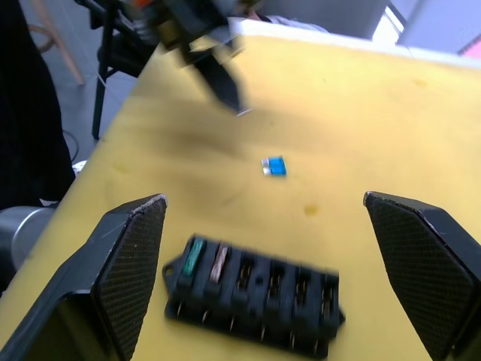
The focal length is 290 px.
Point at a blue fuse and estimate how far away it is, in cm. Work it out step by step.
Position in the image: (276, 165)
Endpoints: (262, 166), (285, 166)
Apparent size = 285 - 262 = 23 px
Physical size ~ 1.9 cm
Distance = focal length * physical size / apparent size = 290 * 1.9 / 23 = 24.0 cm
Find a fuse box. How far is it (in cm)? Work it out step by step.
Position in the image: (255, 289)
Endpoints: (242, 335), (264, 255)
Apparent size = sqrt((264 - 242)**2 + (335 - 255)**2) = 83 px
Physical size ~ 4.4 cm
Distance = focal length * physical size / apparent size = 290 * 4.4 / 83 = 15.4 cm
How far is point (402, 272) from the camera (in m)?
0.081
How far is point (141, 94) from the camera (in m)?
0.302
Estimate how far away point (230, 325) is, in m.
0.154
